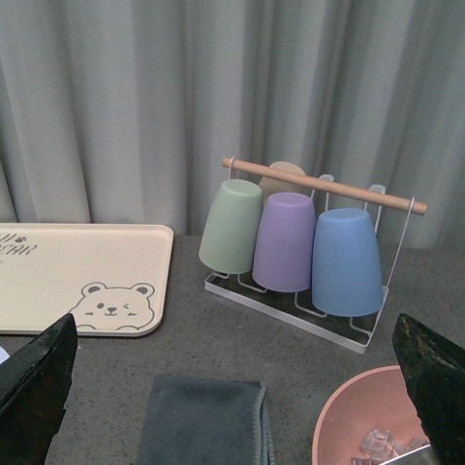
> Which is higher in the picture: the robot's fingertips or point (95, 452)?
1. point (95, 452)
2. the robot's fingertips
2
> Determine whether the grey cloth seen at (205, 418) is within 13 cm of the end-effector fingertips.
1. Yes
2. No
2
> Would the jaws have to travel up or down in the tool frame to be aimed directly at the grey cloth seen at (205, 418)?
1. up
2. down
2
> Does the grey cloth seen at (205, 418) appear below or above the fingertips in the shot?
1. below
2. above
1
